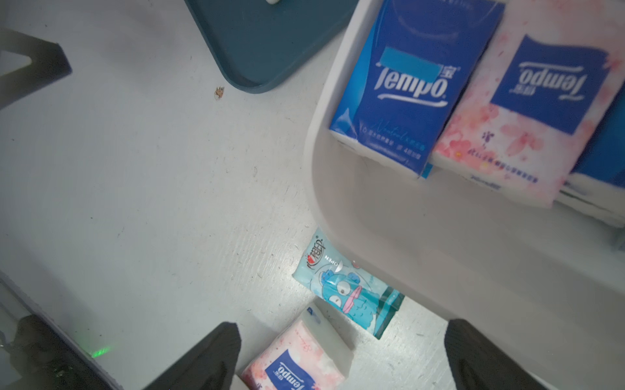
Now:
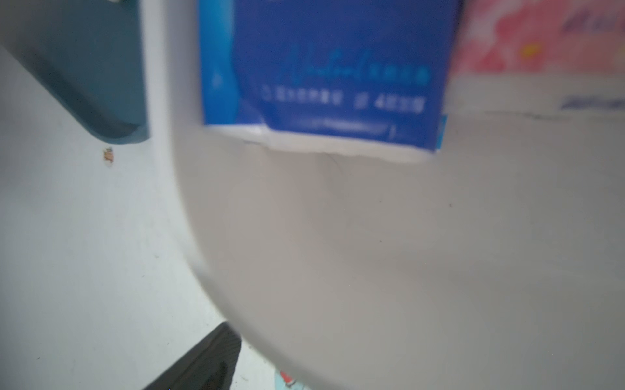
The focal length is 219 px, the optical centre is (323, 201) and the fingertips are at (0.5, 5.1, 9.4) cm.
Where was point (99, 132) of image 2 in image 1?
[229, 77]
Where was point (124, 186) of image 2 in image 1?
[222, 116]
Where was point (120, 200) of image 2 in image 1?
[215, 125]
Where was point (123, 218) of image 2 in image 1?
[211, 137]
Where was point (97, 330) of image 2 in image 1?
[154, 209]
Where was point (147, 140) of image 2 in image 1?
[255, 95]
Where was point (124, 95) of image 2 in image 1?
[253, 61]
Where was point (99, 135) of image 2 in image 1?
[228, 78]
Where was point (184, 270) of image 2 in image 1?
[245, 188]
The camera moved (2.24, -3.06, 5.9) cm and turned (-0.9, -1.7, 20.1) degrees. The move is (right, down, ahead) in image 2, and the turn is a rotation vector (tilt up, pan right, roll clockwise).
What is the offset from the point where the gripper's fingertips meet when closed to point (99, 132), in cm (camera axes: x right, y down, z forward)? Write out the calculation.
In image 1: (229, 77)
Lens distortion: small
Without the rotation = (229, 77) rotated by (0.9, 1.7, -20.1) degrees = (199, 113)
Shift in x = 199 - 99 = 100 px
Pixels from centre = 199 - 323 = -124 px
Depth = (focal length · move right - pixels from centre · move ahead) / shift = (219 · 2.24 - (-124) · 5.9) / 100 = (490.56 - (-731.6)) / 100 = 1222.16 / 100 = 12.2 cm
Right of the camera ≈ -12.5 cm
Down from the camera ≈ -3.6 cm
From the fingertips = (right, down, depth) - fingertips = (-12.5, -3.6, 12.2) - (0.5, 5.1, 9.4) = (-13.0, -8.7, 2.8) cm
If I closed now, would that point be between the fingertips? no
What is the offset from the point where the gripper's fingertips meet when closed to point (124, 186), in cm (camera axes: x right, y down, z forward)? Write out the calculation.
In image 1: (222, 116)
Lens distortion: small
Without the rotation = (222, 116) rotated by (0.9, 1.7, -20.1) degrees = (206, 152)
Shift in x = 206 - 124 = 82 px
Pixels from centre = 206 - 323 = -117 px
Depth = (focal length · move right - pixels from centre · move ahead) / shift = (219 · 2.24 - (-117) · 5.9) / 82 = (490.56 - (-690.3)) / 82 = 1180.86 / 82 = 14.4 cm
Right of the camera = (x - centre x) · depth / focal length = (124 - 323) · 14.4 / 219 = -13.1 cm
Down from the camera = (y - centre y) · depth / focal length = (186 - 201) · 14.4 / 219 = -1.0 cm
From the fingertips = (right, down, depth) - fingertips = (-13.1, -1.0, 14.4) - (0.5, 5.1, 9.4) = (-13.6, -6.1, 5.0) cm
If I closed now, would that point be between the fingertips? no
